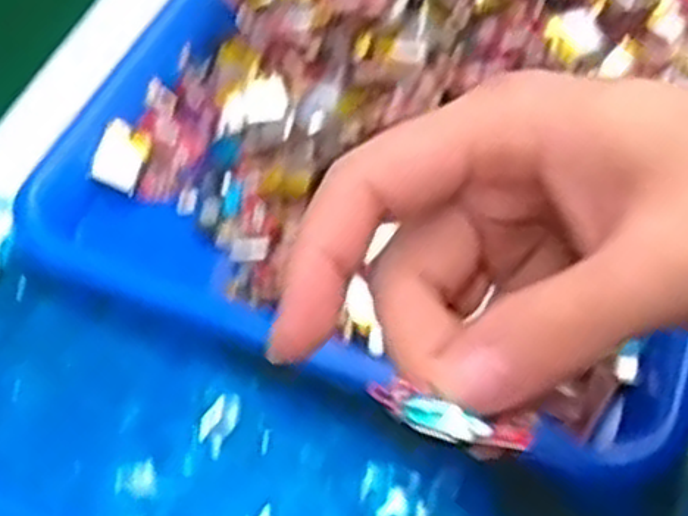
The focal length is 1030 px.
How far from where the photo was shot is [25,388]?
1.194ft

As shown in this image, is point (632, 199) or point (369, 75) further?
point (369, 75)

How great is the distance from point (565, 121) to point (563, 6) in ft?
0.707

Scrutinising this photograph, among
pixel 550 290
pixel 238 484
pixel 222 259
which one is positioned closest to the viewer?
pixel 550 290

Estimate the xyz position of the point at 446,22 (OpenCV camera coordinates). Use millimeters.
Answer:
(41, -96, 416)

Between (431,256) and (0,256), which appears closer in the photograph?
(431,256)

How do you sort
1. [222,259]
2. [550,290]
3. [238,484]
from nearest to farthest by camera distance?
[550,290] → [238,484] → [222,259]

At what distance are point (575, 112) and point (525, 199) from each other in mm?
24

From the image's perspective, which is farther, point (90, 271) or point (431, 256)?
point (90, 271)

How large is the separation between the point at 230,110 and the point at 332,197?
204mm

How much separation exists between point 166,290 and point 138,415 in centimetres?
4.4

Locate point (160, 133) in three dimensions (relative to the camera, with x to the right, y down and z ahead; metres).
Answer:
(-0.076, -0.052, 0.423)

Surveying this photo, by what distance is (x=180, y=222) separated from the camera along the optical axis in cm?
40.3

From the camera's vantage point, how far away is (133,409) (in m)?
0.360

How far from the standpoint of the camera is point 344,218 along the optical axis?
23.2 centimetres

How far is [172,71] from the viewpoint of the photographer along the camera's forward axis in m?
0.425

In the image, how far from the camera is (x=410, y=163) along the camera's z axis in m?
0.235

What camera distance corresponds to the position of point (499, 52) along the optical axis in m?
0.401

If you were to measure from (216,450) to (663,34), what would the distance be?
10.82 inches

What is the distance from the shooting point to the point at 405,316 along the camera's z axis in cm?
24.6

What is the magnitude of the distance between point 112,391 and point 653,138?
8.47 inches

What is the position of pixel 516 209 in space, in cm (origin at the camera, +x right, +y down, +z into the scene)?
(4.1, -1.2, 24.7)

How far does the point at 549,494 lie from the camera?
0.346m
